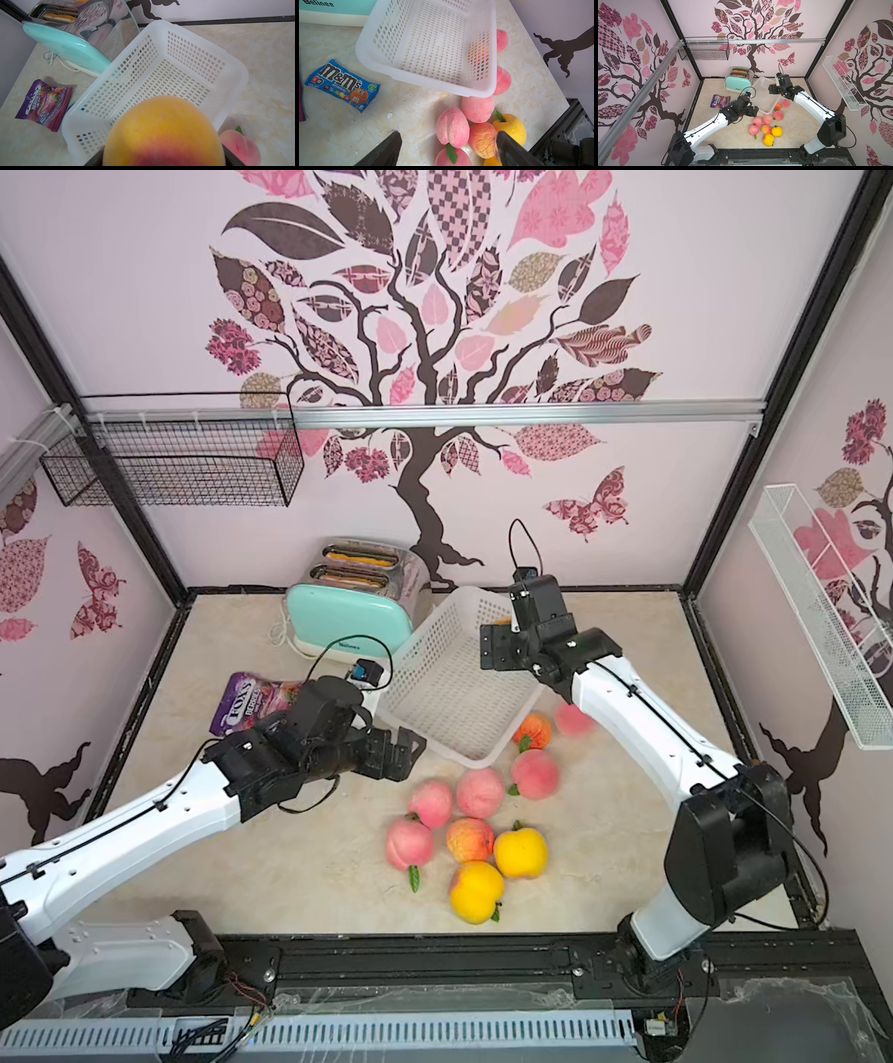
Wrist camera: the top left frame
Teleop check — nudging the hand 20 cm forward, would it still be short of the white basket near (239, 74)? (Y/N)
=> N.
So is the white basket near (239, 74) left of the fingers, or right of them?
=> Right.
